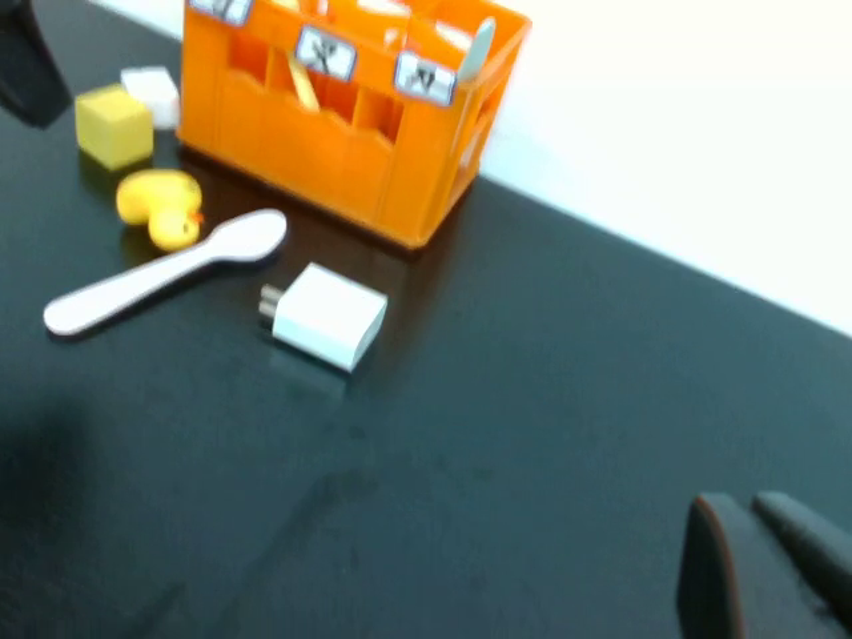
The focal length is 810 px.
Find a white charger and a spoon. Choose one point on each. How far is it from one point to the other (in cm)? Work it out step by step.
White charger: pixel (326, 316), depth: about 47.4 cm
Spoon: pixel (246, 238), depth: about 53.2 cm
Gap across the image: about 7.9 cm
Depth gap = 53.2 - 47.4 = 5.8 cm
Straight-line distance = sqrt(gap across the image^2 + depth gap^2) = sqrt(7.9^2 + 5.8^2) = 9.8 cm
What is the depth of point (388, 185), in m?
0.56
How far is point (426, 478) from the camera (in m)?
0.44
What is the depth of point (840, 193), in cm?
59.8
